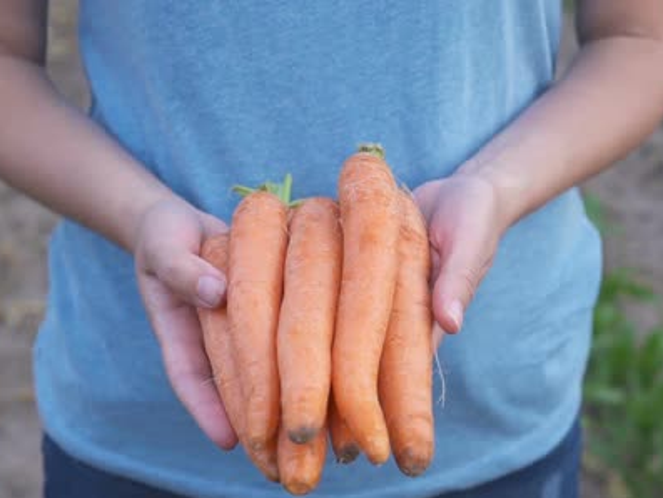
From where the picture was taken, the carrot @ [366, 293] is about 40 inches away.
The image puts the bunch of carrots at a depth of 40 inches.
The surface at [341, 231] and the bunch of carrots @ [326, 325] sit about 3 inches from each other.
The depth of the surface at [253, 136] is 40 inches.
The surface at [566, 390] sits 44 inches from the camera.
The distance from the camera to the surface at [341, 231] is 42 inches.
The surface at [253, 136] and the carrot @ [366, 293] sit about 5 inches from each other.
